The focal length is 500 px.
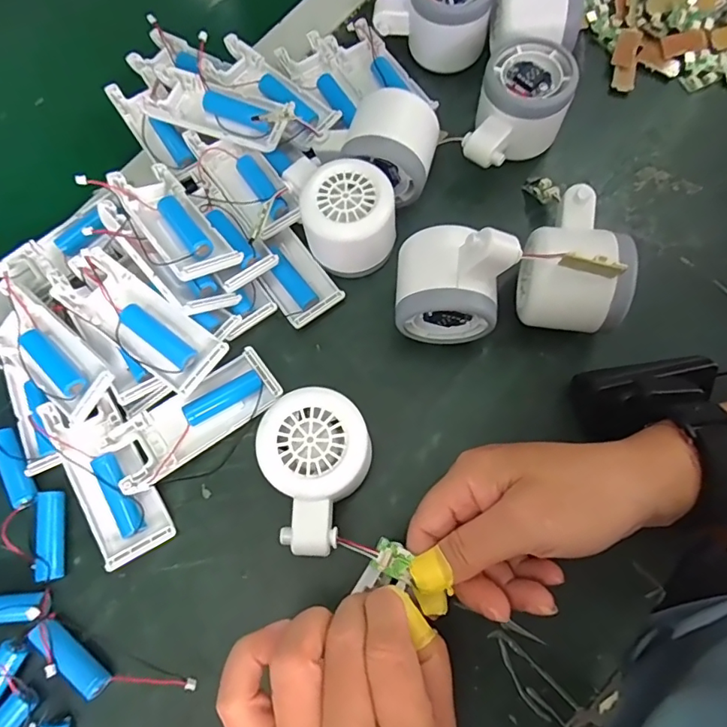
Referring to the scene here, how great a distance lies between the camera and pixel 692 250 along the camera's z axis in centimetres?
33.3

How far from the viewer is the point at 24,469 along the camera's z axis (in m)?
0.304

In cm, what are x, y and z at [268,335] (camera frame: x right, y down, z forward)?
(-6.3, -1.9, 33.2)

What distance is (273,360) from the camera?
1.080 ft

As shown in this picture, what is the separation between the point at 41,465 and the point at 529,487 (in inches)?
11.17

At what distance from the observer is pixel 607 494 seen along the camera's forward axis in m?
0.220

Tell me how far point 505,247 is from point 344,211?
0.326 feet

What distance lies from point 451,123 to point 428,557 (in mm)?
325

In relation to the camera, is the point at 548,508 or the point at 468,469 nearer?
the point at 548,508

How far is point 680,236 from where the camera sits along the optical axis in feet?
1.105

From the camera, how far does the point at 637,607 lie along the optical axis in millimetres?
288

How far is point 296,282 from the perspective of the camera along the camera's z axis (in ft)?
1.087

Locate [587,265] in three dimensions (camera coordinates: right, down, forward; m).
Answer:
(0.117, -0.051, 0.264)

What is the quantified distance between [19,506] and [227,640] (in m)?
0.146

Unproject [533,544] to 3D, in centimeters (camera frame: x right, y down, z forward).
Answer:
(7.3, 7.8, 21.7)

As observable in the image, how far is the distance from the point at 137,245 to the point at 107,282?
0.094ft

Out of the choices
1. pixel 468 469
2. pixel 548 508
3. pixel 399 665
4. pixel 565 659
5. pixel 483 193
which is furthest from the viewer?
pixel 483 193

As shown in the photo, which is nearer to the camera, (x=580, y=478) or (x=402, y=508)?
(x=580, y=478)

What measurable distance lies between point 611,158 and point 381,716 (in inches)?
14.52

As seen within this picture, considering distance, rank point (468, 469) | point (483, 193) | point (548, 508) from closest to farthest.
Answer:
point (548, 508)
point (468, 469)
point (483, 193)

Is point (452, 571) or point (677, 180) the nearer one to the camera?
point (452, 571)

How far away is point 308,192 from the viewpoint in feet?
1.012

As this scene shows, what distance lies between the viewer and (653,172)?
354mm
